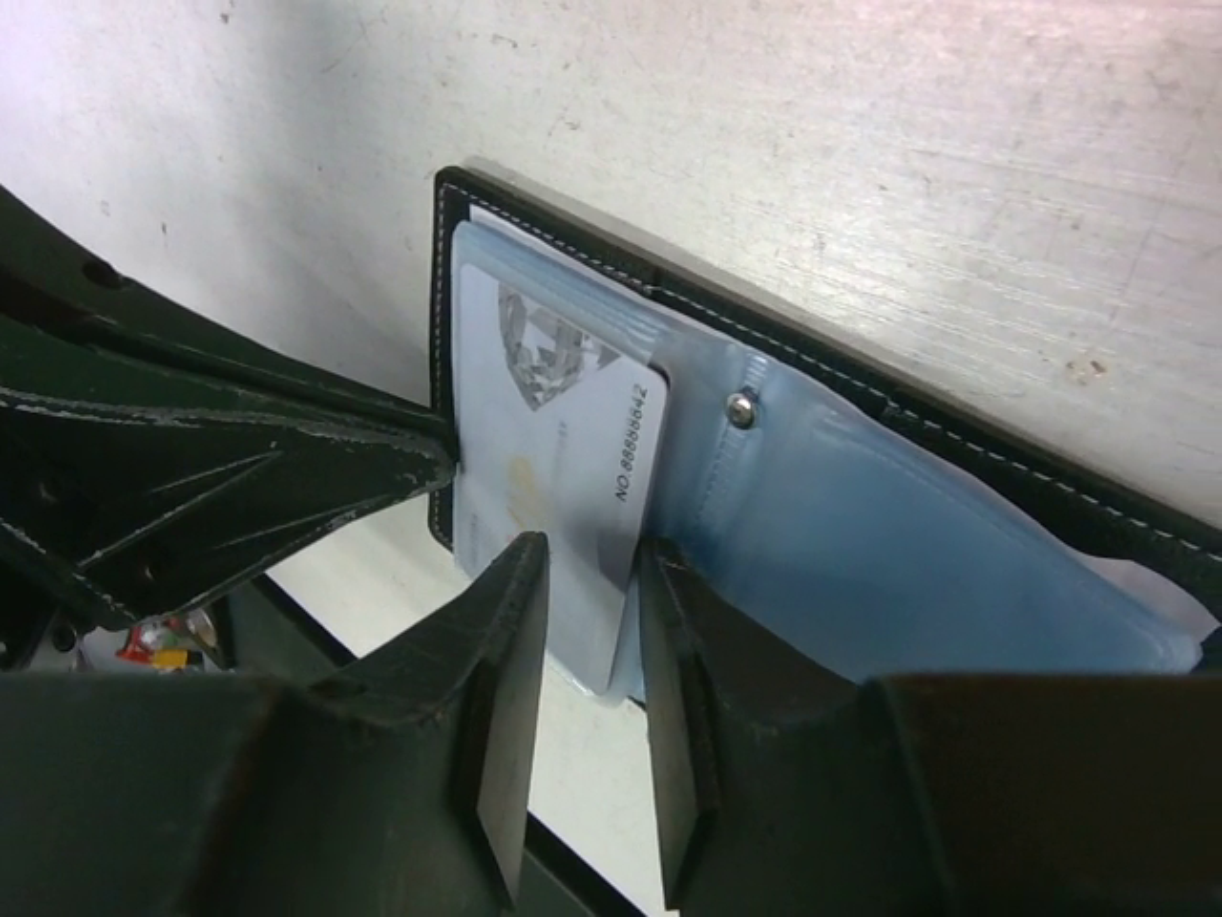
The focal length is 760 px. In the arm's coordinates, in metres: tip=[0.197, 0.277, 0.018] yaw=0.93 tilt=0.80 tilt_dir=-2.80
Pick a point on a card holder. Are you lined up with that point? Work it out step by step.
Card holder: at (881, 526)
Spot straight below the gripper: (599, 545)
Gap right in the image ≈ 0.053 m
Gap up in the image ≈ 0.026 m
Image right, in the arm's axes = (cos(yaw), sin(yaw)) = (cos(0.93), sin(0.93)) = (0.598, 0.802)
Image up, in the arm's axes = (-sin(yaw), cos(yaw)) = (-0.802, 0.598)
Move = gap right · image right + gap up · image up = 0.053 · (0.598, 0.802) + 0.026 · (-0.802, 0.598) = (0.011, 0.058) m
Target = tip + move = (0.197, 0.277) + (0.011, 0.058) = (0.208, 0.335) m
Distance to move = √(0.011² + 0.058²) = 0.059 m
Lined up (within 0.02 m)? 0.059 ≥ 0.02, so no
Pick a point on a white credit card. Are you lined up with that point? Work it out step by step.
White credit card: at (558, 415)
Spot straight below the gripper: (599, 545)
Gap right in the image ≈ -0.011 m
Gap up in the image ≈ 0.026 m
Image right, in the arm's axes = (cos(yaw), sin(yaw)) = (cos(0.93), sin(0.93)) = (0.598, 0.802)
Image up, in the arm's axes = (-sin(yaw), cos(yaw)) = (-0.802, 0.598)
Move = gap right · image right + gap up · image up = -0.011 · (0.598, 0.802) + 0.026 · (-0.802, 0.598) = (-0.027, 0.007) m
Target = tip + move = (0.197, 0.277) + (-0.027, 0.007) = (0.170, 0.284) m
Distance to move = √((-0.027)² + 0.007²) = 0.028 m
Lined up (within 0.02 m)? 0.028 ≥ 0.02, so no
